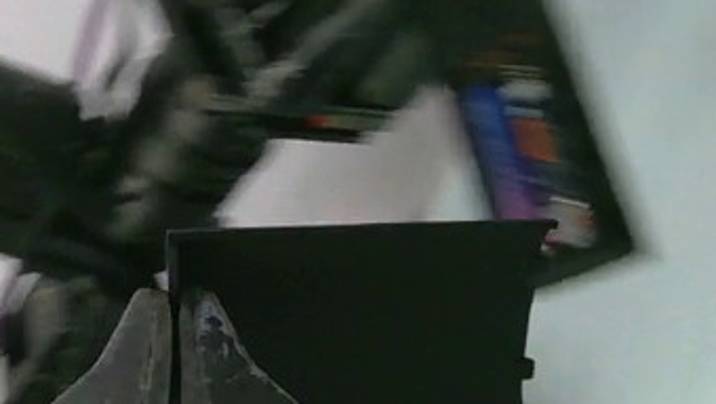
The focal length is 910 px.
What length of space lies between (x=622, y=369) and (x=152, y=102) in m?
0.331

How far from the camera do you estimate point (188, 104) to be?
0.298 m

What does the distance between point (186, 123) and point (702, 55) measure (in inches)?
13.47

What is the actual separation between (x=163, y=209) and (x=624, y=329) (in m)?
0.305

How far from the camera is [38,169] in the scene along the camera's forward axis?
12.90 inches

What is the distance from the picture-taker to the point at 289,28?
27.3 cm

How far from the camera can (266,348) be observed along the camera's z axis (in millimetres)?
148

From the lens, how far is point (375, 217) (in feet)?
2.569

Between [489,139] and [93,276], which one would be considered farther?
[93,276]

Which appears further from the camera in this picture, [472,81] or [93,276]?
[93,276]

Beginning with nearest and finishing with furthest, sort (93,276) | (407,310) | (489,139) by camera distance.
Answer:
(407,310), (489,139), (93,276)

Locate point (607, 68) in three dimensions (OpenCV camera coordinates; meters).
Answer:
(0.151, -0.083, 0.602)

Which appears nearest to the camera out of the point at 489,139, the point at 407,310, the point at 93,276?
the point at 407,310

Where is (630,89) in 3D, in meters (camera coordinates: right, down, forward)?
(0.158, -0.067, 0.580)

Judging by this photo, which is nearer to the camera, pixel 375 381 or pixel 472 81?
pixel 375 381

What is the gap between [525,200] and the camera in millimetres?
231

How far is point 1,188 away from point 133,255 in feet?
0.192

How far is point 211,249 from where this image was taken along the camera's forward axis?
0.142 meters

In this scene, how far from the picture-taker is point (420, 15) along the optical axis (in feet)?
0.845

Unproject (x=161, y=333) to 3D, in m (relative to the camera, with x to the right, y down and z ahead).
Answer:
(-0.026, 0.018, 0.118)

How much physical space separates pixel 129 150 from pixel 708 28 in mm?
353

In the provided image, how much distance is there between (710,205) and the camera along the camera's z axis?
1.677 feet

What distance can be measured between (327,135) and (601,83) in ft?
1.137
